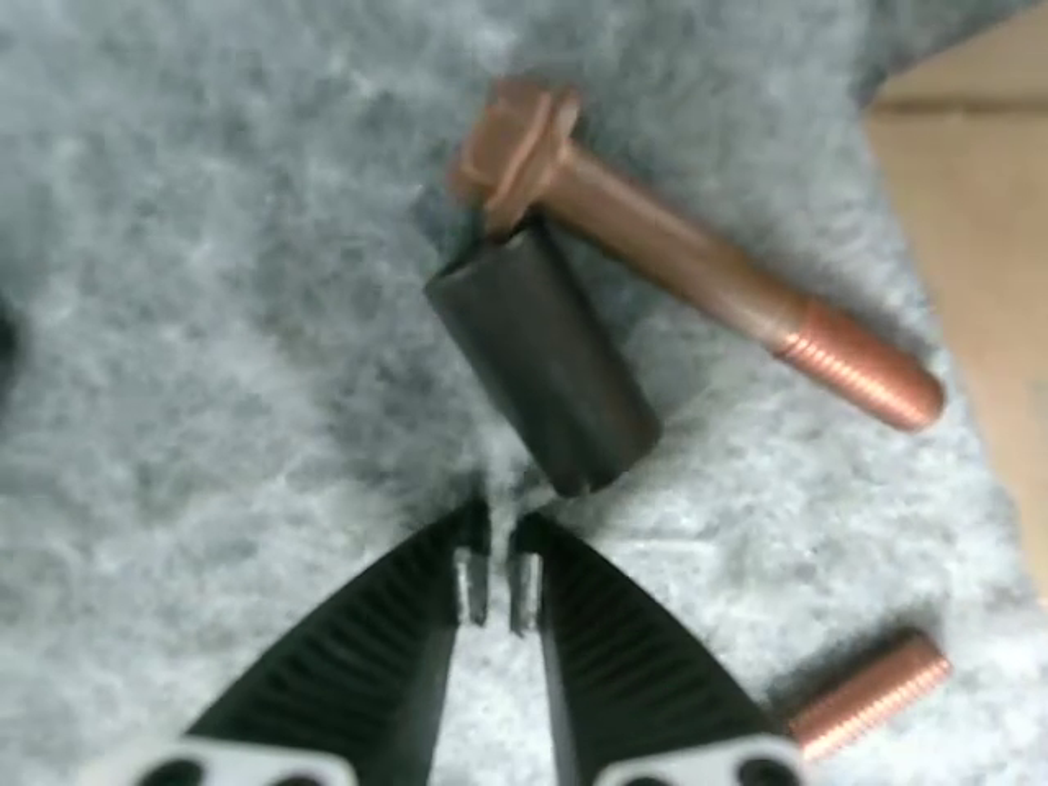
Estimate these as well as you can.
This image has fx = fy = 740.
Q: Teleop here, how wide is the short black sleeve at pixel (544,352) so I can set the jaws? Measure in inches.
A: 0.7 inches
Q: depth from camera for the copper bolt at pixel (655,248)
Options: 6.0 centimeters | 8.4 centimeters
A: 8.4 centimeters
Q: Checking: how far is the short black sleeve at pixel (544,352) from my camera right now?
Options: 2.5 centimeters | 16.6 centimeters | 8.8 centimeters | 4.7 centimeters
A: 8.8 centimeters
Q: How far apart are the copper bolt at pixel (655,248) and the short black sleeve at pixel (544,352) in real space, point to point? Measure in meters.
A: 0.018 meters
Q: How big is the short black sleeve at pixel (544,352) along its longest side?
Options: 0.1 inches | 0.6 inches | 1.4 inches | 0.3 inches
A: 1.4 inches
